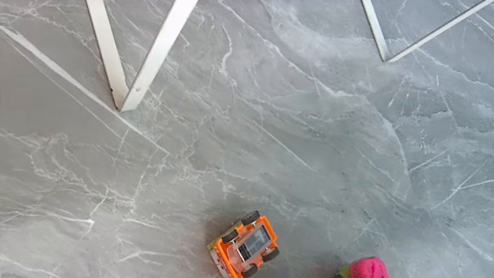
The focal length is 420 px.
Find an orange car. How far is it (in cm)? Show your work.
Position in the image: (242, 251)
Edge pixels: (219, 270), (271, 228)
Size in the image = sqrt((271 - 219)**2 + (270 - 228)**2) = 67 px
Physical size ~ 4.5 cm
Depth = focal length * physical size / size in the image = 420 * 4.5 / 67 = 28.2 cm
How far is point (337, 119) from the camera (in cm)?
37.5
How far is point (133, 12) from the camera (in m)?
0.31
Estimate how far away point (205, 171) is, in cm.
30.5
